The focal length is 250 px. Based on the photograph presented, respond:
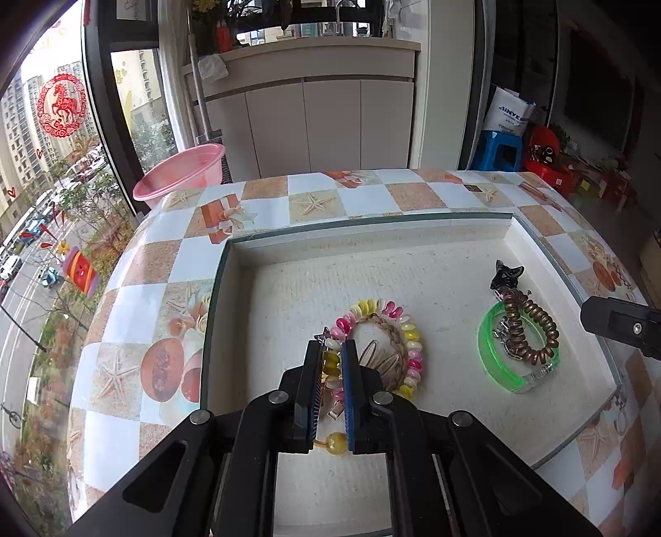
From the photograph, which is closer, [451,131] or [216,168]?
[216,168]

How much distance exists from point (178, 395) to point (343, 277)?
0.158 metres

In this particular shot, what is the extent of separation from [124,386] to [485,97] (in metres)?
1.652

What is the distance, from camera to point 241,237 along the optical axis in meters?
0.198

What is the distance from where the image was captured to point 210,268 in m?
0.221

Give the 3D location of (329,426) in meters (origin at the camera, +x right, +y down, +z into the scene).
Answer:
(-0.002, 0.084, 0.132)

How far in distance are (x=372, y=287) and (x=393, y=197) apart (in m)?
0.152

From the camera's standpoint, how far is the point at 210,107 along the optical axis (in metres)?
0.942

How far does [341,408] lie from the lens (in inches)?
5.11

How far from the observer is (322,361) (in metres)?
0.109

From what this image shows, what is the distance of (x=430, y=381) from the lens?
14.7cm

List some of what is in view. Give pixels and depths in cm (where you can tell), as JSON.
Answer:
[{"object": "yellow bead bracelet", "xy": [331, 364]}, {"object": "tray", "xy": [537, 244], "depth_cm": 19.2}]

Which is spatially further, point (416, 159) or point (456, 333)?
point (416, 159)

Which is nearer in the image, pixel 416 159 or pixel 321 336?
pixel 321 336

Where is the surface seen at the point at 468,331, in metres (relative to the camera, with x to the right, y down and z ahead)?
(0.101, 0.036, 0.169)

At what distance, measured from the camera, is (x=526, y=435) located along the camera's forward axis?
111mm

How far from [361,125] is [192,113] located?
2.944 ft

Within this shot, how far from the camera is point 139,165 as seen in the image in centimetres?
73.3
